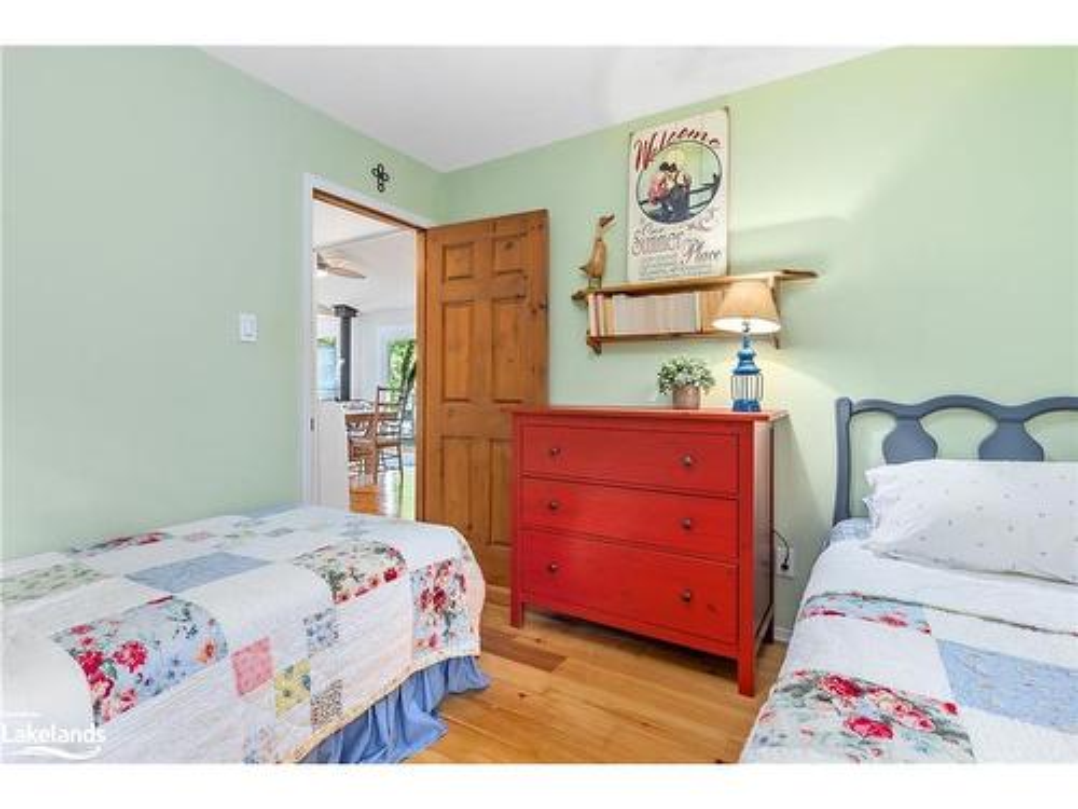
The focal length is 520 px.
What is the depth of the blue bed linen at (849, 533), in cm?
183.5
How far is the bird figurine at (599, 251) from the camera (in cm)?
258.0
